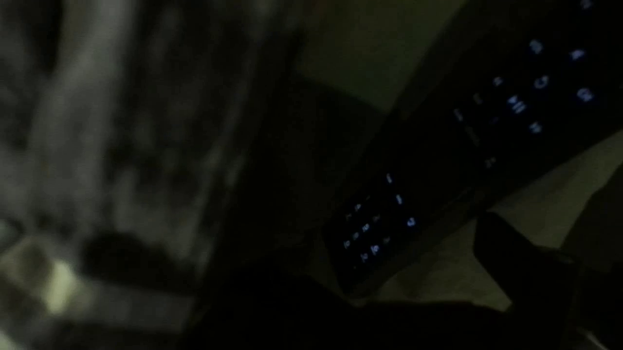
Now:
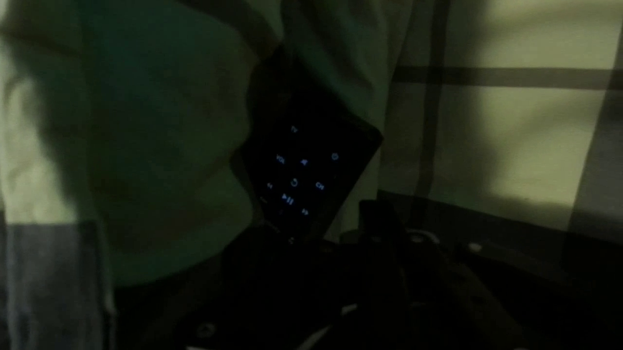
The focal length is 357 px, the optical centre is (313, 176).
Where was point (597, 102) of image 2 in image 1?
out of view
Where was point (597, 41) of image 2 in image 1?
out of view
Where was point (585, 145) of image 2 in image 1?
out of view
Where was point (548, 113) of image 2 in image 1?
out of view
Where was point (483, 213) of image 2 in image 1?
out of view
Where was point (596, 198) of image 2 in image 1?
out of view
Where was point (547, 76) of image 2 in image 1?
out of view
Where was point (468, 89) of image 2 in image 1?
out of view
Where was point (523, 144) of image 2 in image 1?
out of view
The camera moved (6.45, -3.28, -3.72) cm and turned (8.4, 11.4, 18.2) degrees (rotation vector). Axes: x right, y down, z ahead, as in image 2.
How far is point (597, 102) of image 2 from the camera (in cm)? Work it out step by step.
In image 1: out of view, so can't triangulate
Depth by eye ≈ 16.6 cm
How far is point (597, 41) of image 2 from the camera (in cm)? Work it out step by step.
In image 1: out of view, so can't triangulate
Depth by eye ≈ 16.2 cm
